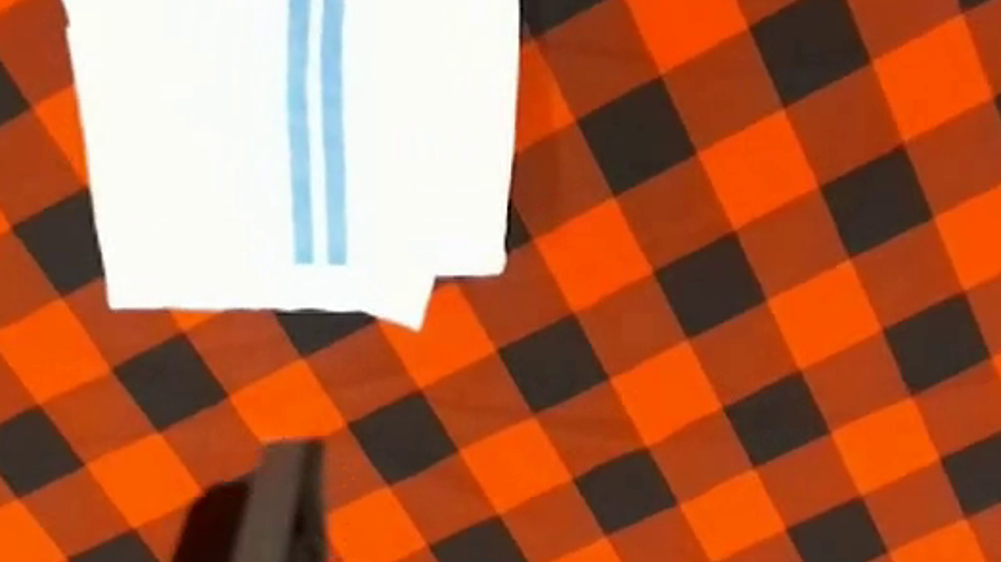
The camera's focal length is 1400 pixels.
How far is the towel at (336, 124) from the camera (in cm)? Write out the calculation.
Real span ≈ 18.2 cm
Endpoints: (78, 110), (514, 134)
Span in pixels = √((514 - 78)² + (134 - 110)²) = 437 px
Distance from the camera = focal length · real span / span in pixels = 1400 · 18.2 / 437 = 58.3 cm
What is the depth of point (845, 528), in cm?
70.4
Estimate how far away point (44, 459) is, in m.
0.678
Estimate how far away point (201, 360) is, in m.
0.654
